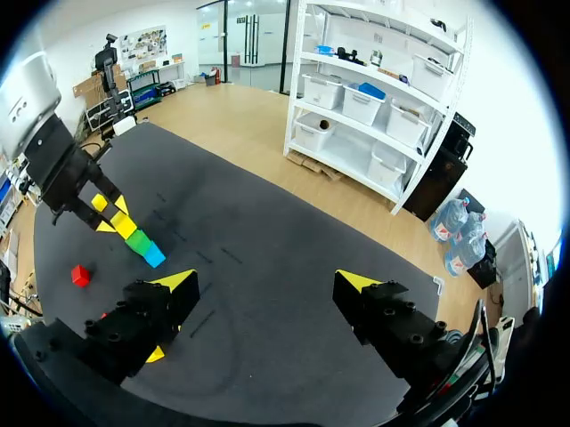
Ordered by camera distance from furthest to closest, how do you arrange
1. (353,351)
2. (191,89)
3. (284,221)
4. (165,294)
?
1. (191,89)
2. (284,221)
3. (353,351)
4. (165,294)

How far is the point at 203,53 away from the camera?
111.61 inches

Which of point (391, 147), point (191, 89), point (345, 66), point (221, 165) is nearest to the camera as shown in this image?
point (221, 165)

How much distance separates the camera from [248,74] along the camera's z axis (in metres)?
2.963

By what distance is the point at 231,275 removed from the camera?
0.908 feet

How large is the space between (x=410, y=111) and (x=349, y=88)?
0.476 meters

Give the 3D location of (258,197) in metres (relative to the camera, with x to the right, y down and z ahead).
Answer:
(-0.030, -0.020, 0.385)

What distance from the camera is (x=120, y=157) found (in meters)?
0.471

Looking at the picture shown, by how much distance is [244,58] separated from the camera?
2715mm

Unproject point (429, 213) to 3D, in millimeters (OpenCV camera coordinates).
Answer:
(1314, 53, 1182)

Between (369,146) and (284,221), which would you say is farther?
(369,146)

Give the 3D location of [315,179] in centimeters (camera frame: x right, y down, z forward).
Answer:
(34.2, -23.1, 149.7)

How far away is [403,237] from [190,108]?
3.014 metres

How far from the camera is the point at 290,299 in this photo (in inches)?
10.15

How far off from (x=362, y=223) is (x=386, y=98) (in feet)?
3.312

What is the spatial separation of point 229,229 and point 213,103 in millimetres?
2813

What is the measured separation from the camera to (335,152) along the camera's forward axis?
1479 millimetres

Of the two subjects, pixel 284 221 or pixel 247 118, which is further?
pixel 247 118

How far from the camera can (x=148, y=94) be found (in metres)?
2.319

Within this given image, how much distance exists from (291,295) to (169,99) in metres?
3.796

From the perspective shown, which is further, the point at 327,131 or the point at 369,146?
the point at 369,146

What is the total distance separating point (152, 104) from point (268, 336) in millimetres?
3803

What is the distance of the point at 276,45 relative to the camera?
91.28 inches
